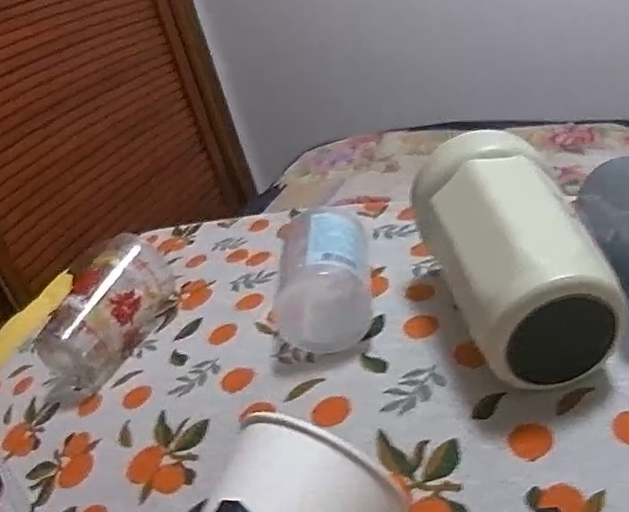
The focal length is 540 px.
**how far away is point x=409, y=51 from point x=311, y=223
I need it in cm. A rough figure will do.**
Approx. 197cm

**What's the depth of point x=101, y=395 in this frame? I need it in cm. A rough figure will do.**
Approx. 34cm

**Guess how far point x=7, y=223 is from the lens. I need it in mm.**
Approx. 846mm

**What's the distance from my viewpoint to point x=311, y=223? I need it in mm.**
Approx. 331mm

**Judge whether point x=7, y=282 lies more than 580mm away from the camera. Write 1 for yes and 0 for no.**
1

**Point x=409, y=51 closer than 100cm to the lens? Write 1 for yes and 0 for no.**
0

